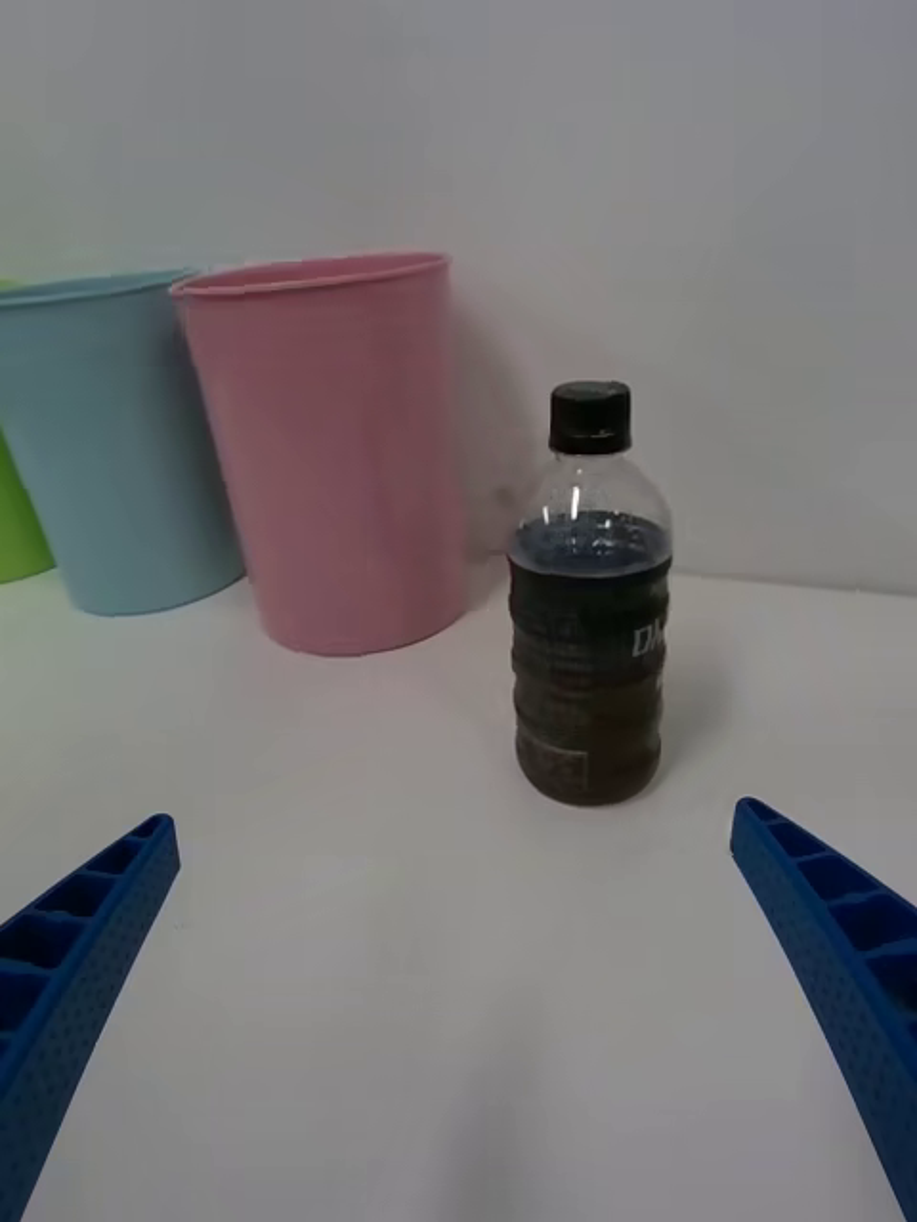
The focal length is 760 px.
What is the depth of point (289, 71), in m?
0.477
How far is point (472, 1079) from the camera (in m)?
0.240
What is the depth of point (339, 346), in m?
0.384
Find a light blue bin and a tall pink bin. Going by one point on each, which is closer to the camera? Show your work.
Light blue bin: at (111, 440), depth ≈ 49.2 cm
Tall pink bin: at (329, 451), depth ≈ 41.2 cm
Compare the depths: 41.2 < 49.2
Closer to the camera: tall pink bin
